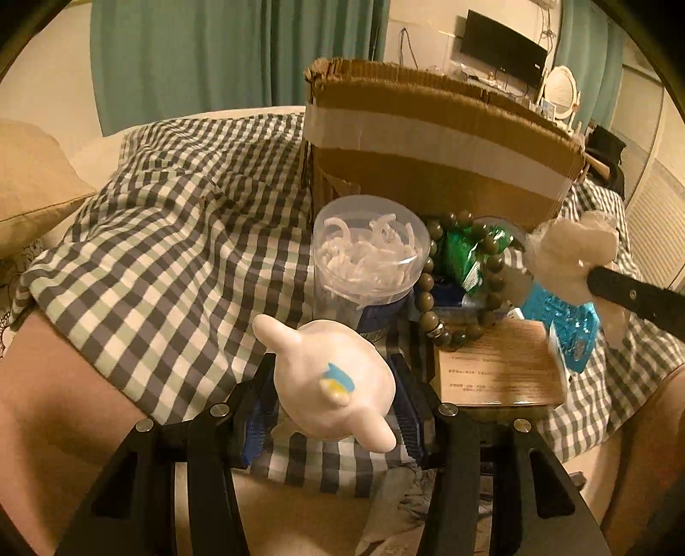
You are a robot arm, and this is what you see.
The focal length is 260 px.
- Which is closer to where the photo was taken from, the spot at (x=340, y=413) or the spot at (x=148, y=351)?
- the spot at (x=340, y=413)
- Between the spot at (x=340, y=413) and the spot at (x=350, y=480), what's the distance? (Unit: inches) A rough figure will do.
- 3 inches
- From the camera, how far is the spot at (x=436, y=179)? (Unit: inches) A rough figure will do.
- 7 inches
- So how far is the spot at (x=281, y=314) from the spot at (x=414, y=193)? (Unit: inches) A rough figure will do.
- 6 inches
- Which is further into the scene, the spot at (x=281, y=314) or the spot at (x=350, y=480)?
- the spot at (x=281, y=314)
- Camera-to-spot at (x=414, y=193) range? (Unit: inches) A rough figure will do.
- 8 inches
